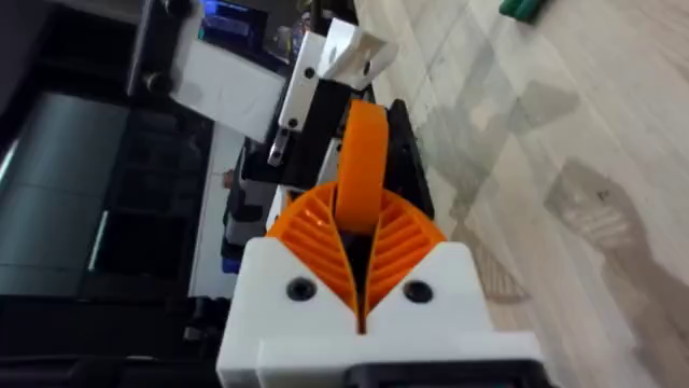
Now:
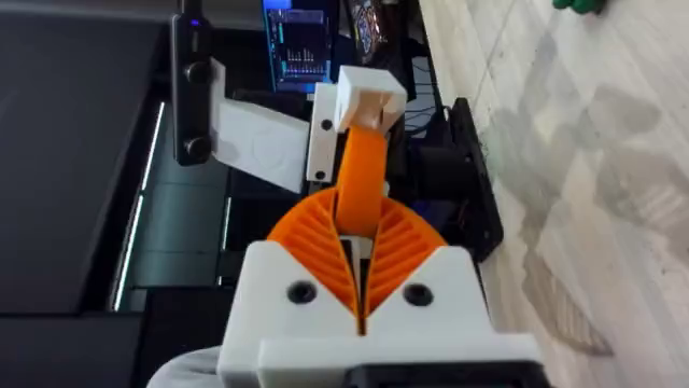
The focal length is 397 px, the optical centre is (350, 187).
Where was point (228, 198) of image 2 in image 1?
[104, 212]
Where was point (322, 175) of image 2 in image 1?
[294, 122]
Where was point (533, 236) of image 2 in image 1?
[463, 211]
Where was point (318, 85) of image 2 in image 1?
[307, 36]
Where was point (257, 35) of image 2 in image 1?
hidden
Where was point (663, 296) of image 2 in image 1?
[579, 239]
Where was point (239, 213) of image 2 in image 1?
[115, 230]
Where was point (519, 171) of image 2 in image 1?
[453, 159]
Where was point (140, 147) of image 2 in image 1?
[4, 134]
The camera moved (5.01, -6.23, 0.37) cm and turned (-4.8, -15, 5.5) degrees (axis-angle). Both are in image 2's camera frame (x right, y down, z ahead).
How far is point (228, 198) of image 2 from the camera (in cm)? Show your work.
Match in image 1: (104, 212)
Lens distortion: small
With the camera's turn undone = (104, 212) rotated by (4.8, 15, -5.5) degrees = (232, 194)
Disparity in x = 232 - 228 = 4 px, too small to triangulate
Depth by eye ≈ 345.9 cm
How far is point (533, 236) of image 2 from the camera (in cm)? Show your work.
Match in image 1: (463, 211)
Lens distortion: small
With the camera's turn undone = (463, 211) rotated by (4.8, 15, -5.5) degrees = (588, 161)
Disparity in y = 161 - 236 = -75 px
Pixels from centre = 161 - 187 = -26 px
Depth = (focal length · move down - pixels from centre · move ahead) / disparity = (397 · (-6.23) - (-26) · 0.37) / (-75) = (-2473.31 - (-9.62)) / (-75) = -2463.69 / (-75) = 32.8 cm
